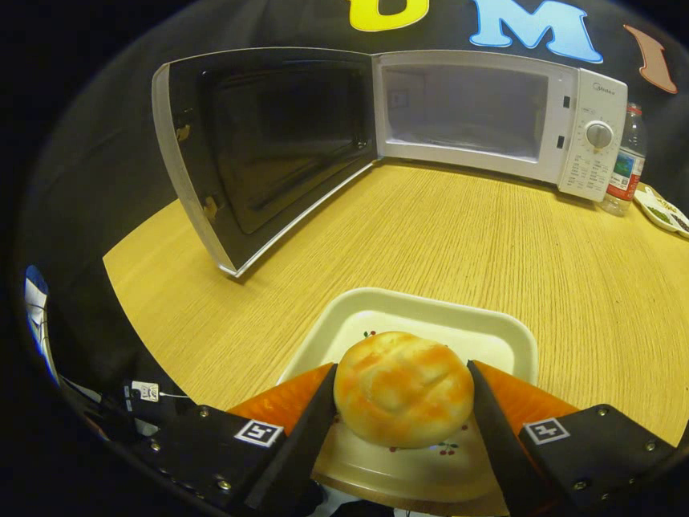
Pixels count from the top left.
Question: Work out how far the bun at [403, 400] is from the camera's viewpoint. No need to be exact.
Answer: 10 cm

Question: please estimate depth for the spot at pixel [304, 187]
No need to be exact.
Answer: 29 cm

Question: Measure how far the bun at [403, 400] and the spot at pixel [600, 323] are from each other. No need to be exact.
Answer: 19 cm

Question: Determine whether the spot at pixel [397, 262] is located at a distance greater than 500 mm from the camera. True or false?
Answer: false

